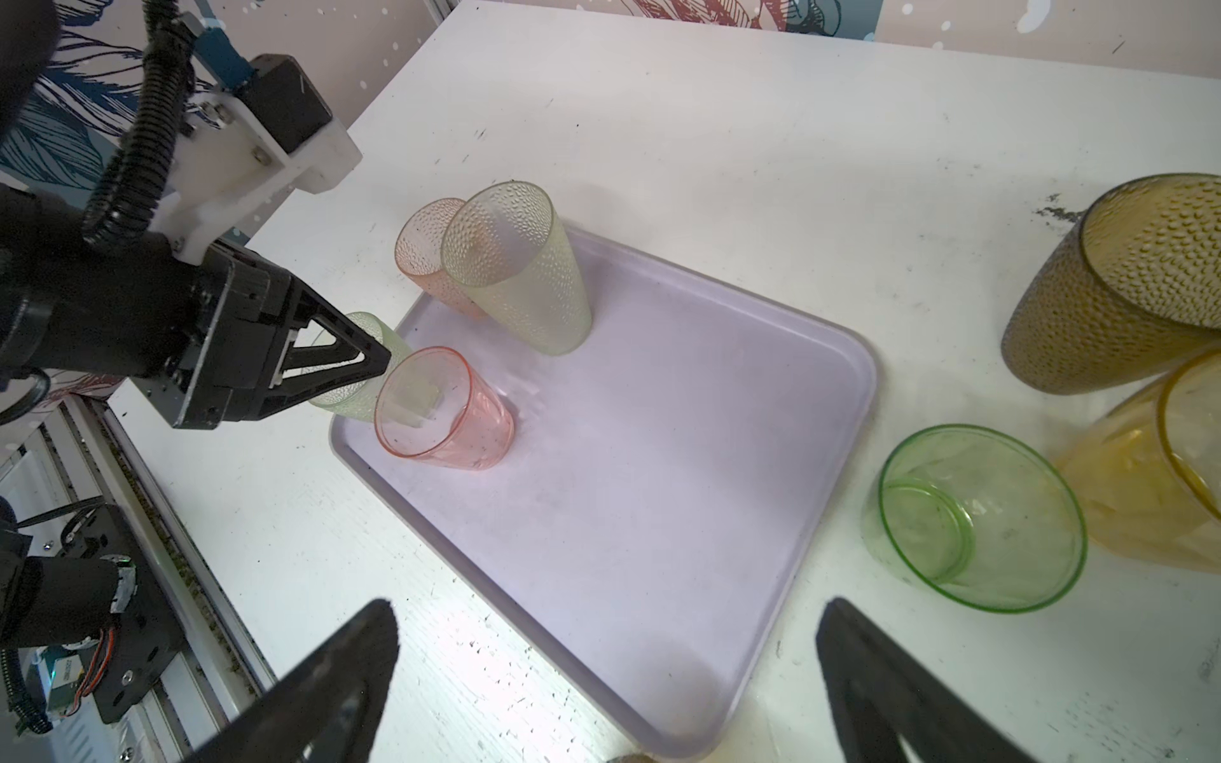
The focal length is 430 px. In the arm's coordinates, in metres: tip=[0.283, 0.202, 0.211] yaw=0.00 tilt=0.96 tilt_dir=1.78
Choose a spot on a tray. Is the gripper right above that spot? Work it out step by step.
Tray: at (633, 531)
Spot straight below the gripper: (694, 608)
Gap right in the image ≈ -0.037 m
Gap up in the image ≈ 0.044 m
Image right, in the arm's axes = (cos(yaw), sin(yaw)) = (cos(0.00), sin(0.00)) = (1.000, 0.000)
Image up, in the arm's axes = (-sin(yaw), cos(yaw)) = (0.000, 1.000)
Move = gap right * image right + gap up * image up = -0.037 * (1.000, 0.000) + 0.044 * (0.000, 1.000) = (-0.037, 0.044) m
New position = tip + move = (0.283, 0.202) + (-0.037, 0.044) = (0.246, 0.246) m
Length of the move = sqrt((-0.037)^2 + 0.044^2) = 0.057 m
Lined up (within 0.02 m)? 0.057 >= 0.02, so no
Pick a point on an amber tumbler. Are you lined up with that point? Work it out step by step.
Amber tumbler: at (1117, 311)
Spot straight below the gripper: (694, 608)
Gap right in the image ≈ 0.200 m
Gap up in the image ≈ 0.107 m
Image right, in the arm's axes = (cos(yaw), sin(yaw)) = (cos(0.00), sin(0.00)) = (1.000, 0.000)
Image up, in the arm's axes = (-sin(yaw), cos(yaw)) = (0.000, 1.000)
Move = gap right * image right + gap up * image up = 0.200 * (1.000, 0.000) + 0.107 * (0.000, 1.000) = (0.200, 0.107) m
New position = tip + move = (0.283, 0.202) + (0.200, 0.107) = (0.483, 0.309) m
Length of the move = sqrt(0.200^2 + 0.107^2) = 0.227 m
Lined up (within 0.02 m)? 0.227 >= 0.02, so no
